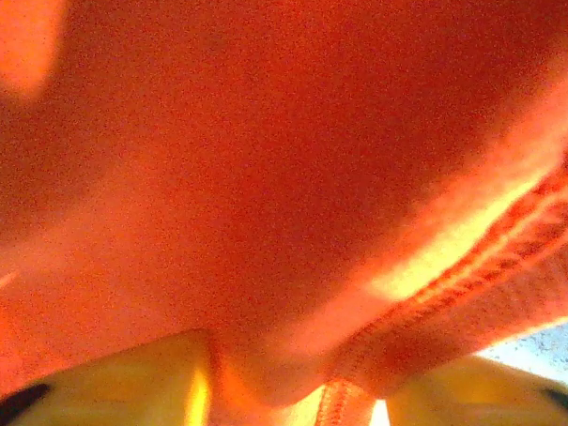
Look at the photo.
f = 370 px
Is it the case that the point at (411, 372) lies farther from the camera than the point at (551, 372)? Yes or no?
no
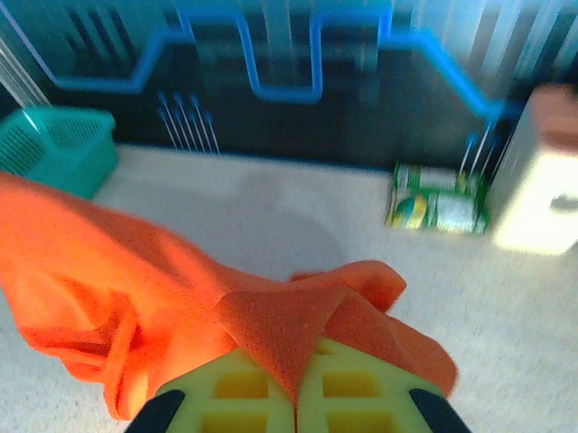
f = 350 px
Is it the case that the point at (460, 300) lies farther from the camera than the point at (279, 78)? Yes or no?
no
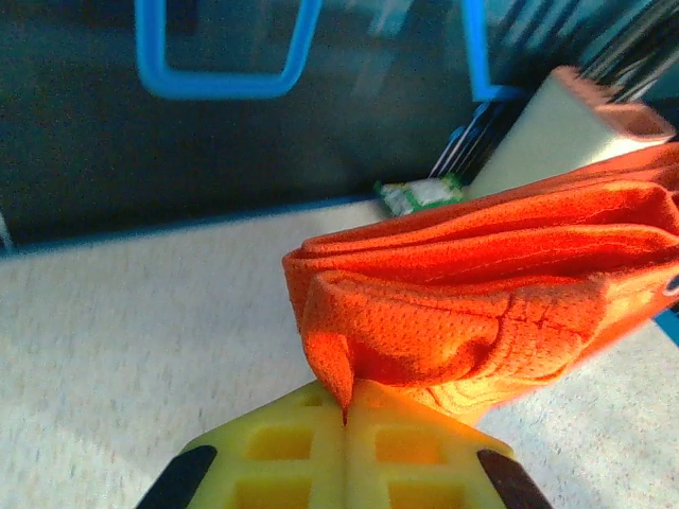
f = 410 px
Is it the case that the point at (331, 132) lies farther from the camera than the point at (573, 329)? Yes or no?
yes
